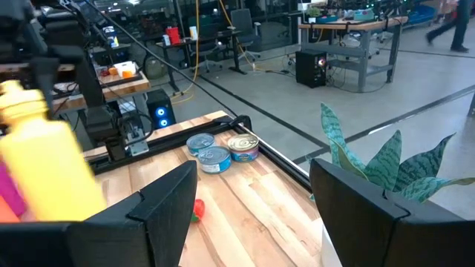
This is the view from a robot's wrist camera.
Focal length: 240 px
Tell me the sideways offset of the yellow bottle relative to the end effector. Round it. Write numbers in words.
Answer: Left by twenty-three centimetres.
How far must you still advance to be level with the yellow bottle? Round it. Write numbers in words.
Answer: Fifteen centimetres.
